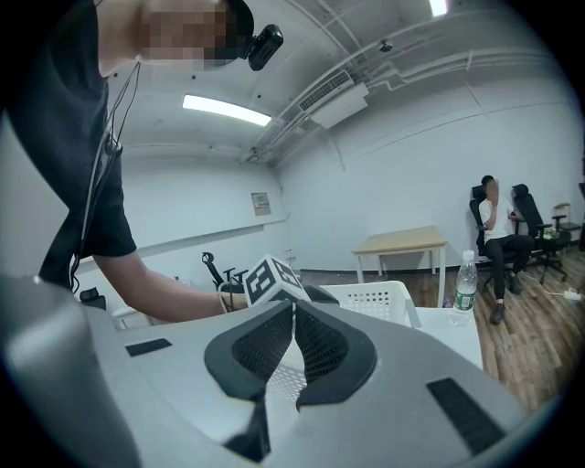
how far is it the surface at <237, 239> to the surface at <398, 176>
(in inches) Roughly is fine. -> 124 inches
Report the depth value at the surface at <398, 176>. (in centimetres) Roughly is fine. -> Approximately 178 centimetres.
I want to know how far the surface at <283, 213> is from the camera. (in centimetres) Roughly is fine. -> I'd estimate 363 centimetres.
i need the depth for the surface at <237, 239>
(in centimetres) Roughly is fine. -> It's roughly 278 centimetres from the lens.
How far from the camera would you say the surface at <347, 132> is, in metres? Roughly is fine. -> It's roughly 2.14 metres from the lens.
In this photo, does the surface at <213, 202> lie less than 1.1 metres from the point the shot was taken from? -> no
